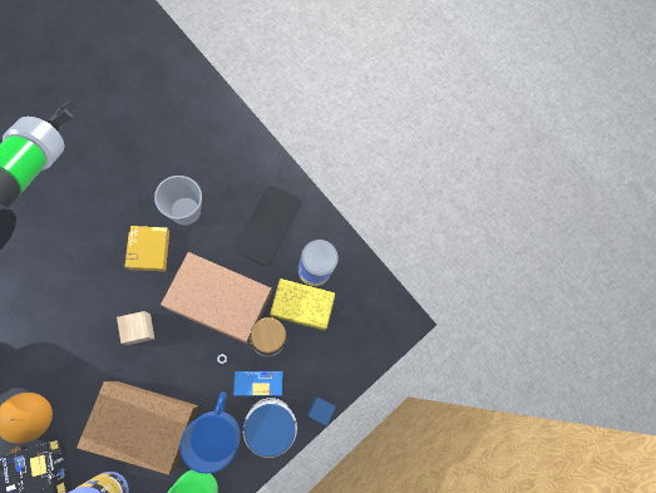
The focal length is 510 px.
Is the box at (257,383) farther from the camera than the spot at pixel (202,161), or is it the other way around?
the spot at pixel (202,161)
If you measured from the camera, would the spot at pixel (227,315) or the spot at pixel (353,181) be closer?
the spot at pixel (227,315)
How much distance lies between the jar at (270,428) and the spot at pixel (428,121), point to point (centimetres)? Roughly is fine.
~164 cm
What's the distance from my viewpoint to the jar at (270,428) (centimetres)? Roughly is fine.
~81 cm
